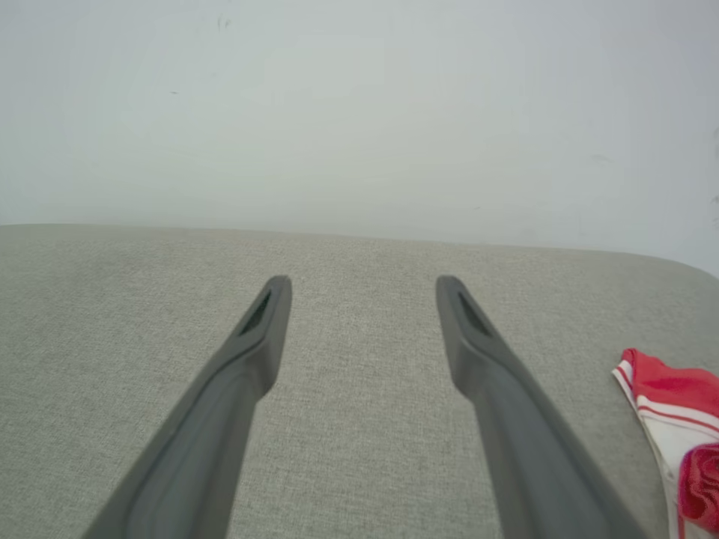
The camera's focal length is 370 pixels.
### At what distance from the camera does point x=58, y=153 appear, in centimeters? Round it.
68 centimeters

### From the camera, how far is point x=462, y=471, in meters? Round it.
0.22 meters

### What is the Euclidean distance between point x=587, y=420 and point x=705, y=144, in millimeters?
492 millimeters

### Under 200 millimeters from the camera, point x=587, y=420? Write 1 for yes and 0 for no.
0

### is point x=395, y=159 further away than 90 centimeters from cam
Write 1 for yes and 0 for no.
0

